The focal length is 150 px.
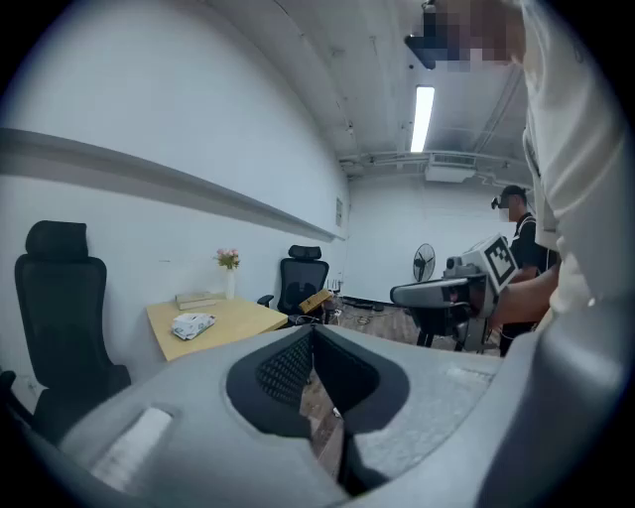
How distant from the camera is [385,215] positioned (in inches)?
133.94

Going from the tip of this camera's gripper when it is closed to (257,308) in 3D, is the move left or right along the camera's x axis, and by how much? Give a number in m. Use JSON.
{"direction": "left", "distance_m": 0.383}

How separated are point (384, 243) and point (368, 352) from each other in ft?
12.03

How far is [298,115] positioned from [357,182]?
8.517 feet

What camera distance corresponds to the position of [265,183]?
117.7cm

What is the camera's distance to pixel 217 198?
962 mm

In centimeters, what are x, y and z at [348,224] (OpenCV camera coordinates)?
(80.8, -70.3, 373.8)

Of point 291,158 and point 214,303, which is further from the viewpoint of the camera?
point 291,158

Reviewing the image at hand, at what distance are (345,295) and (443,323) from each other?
142.86 inches

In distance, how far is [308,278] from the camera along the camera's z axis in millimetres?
1604

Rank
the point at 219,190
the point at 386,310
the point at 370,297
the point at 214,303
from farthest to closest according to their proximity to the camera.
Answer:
the point at 370,297 > the point at 386,310 > the point at 219,190 > the point at 214,303

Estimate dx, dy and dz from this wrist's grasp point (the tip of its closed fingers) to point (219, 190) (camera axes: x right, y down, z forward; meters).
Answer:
(-0.681, -0.485, 0.778)

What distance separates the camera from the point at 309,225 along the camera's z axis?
2069mm

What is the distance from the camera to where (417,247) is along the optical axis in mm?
3071

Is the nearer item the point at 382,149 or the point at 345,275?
the point at 382,149

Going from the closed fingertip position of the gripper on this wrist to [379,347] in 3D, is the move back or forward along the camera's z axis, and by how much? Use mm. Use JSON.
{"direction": "back", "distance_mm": 43}

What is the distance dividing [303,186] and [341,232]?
1762 mm

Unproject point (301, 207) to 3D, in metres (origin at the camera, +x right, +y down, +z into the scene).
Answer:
(-0.189, -0.527, 1.730)

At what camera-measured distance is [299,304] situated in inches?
60.82

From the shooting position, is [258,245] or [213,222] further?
[258,245]

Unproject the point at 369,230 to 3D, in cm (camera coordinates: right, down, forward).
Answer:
(128.3, -52.7, 352.8)

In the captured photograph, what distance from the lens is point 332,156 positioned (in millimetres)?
2635

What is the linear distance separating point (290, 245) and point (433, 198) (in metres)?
3.54

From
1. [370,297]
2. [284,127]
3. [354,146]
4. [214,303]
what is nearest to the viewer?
[214,303]

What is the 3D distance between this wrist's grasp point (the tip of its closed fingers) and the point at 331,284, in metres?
3.19

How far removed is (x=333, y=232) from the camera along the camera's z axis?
2.82 meters

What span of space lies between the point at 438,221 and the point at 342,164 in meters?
2.59
